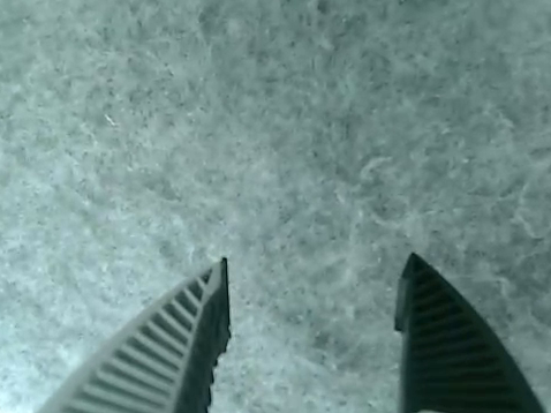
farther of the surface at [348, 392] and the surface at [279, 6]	surface at [348, 392]
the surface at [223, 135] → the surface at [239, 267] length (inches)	1.8
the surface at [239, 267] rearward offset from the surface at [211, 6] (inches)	0.9
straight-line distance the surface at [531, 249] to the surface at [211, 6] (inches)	5.1
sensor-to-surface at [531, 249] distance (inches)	6.8
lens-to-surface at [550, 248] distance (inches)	6.8
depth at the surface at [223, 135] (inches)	6.4
